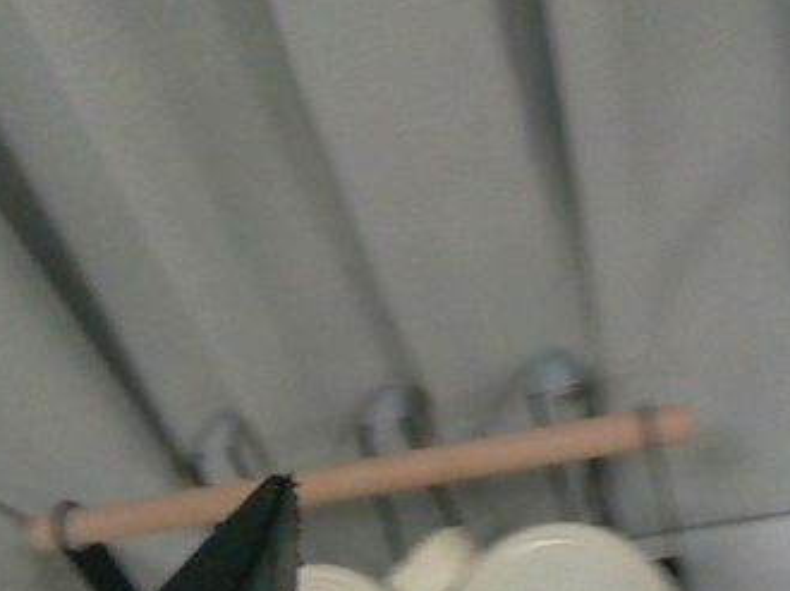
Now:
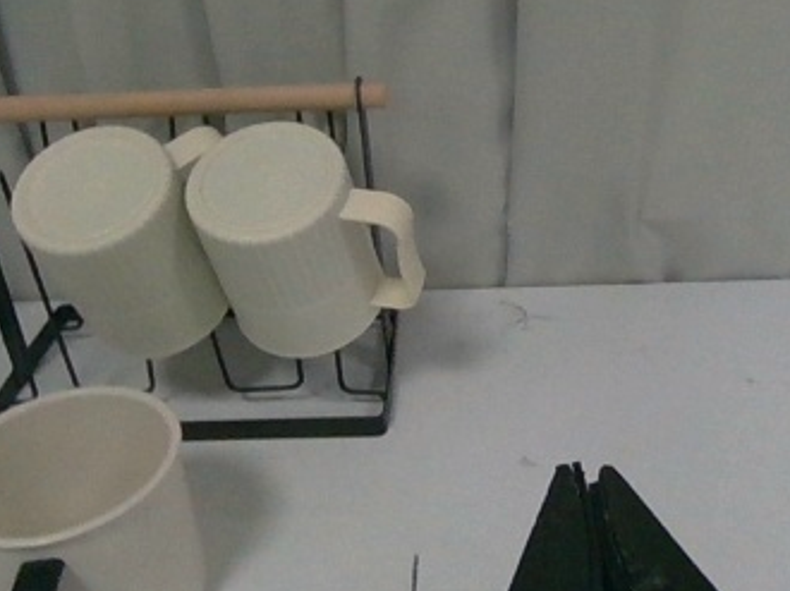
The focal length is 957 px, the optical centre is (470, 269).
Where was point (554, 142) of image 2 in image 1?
out of view
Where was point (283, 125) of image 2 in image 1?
[559, 533]
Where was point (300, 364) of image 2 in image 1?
out of view
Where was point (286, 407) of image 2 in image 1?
out of view
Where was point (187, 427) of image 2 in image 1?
out of view
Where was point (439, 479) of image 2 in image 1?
out of view
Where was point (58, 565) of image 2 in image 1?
out of view
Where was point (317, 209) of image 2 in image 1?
out of view
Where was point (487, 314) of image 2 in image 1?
out of view
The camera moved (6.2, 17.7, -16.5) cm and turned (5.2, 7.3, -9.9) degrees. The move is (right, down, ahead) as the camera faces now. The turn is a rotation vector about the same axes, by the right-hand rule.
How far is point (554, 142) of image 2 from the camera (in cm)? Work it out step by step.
Same point in image 1: out of view, so can't triangulate
Estimated depth ≈ 57.1 cm
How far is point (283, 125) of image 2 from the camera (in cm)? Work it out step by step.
Same point in image 1: (559, 533)
Lens distortion: small
Without the rotation = (559, 533) rotated by (-5.2, -7.3, 9.9) degrees = (382, 630)
Parallax in y = 630 - 125 = 505 px
Pixels from centre = 630 - 269 = 361 px
Depth = (focal length * move down - pixels from centre * move ahead) / parallax = (957 * 17.7 - 361 * (-16.5)) / 505 = (16938.9 - (-5956.5)) / 505 = 22895.4 / 505 = 45.3 cm
